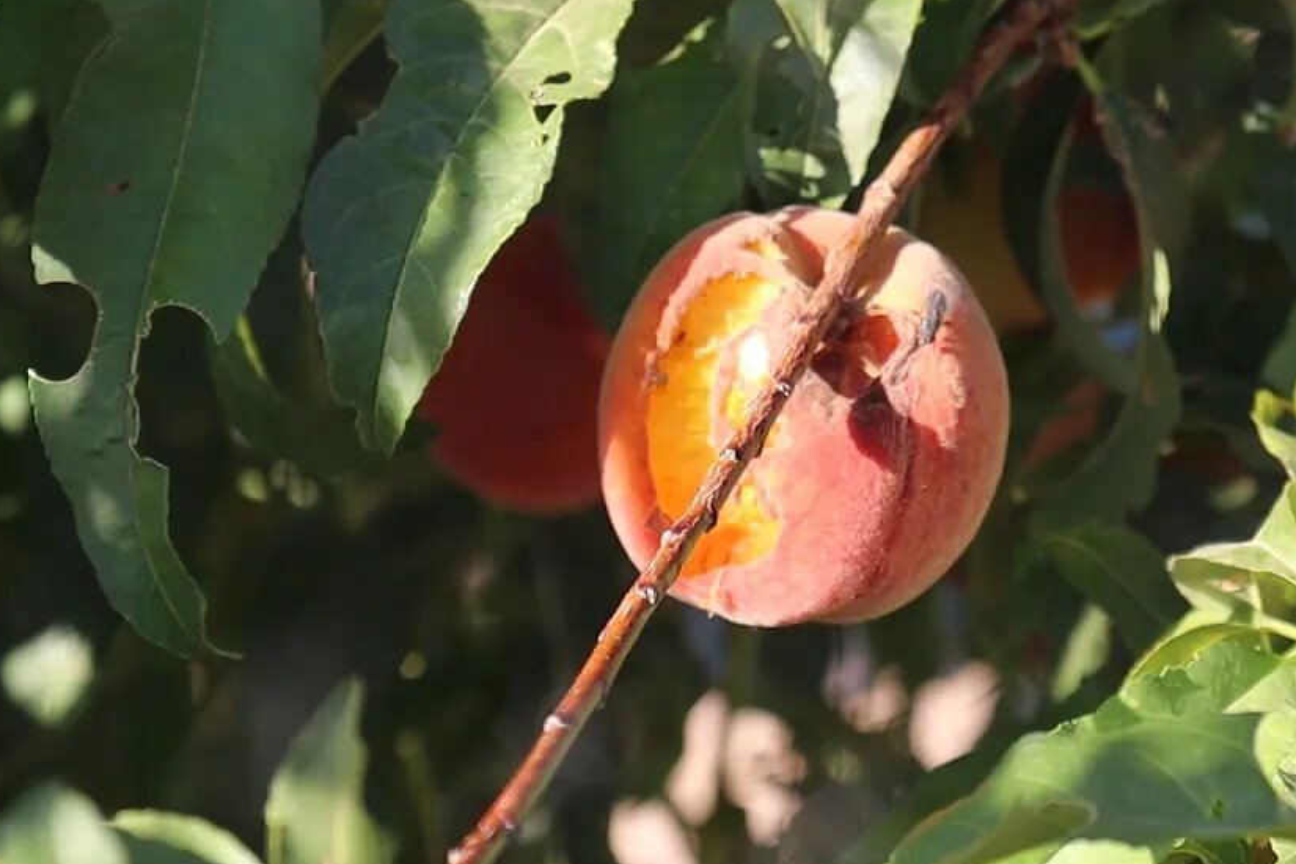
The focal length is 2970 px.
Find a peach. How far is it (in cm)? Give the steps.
Pixel: (833, 437)
Edges: (643, 289), (960, 550)
Span in the image = √((960 − 643)² + (550 − 289)²) = 411 px
Actual span ≈ 7.2 cm
Depth = focal length × actual span ÷ span in the image = 2970 × 7.2 ÷ 411 = 52.0 cm
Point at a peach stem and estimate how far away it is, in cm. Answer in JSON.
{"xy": [750, 435], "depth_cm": 48.2}
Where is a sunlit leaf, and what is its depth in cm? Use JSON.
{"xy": [170, 200], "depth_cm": 51.5}
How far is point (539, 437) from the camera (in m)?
0.678
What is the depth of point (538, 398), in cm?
67.5
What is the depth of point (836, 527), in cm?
50.8
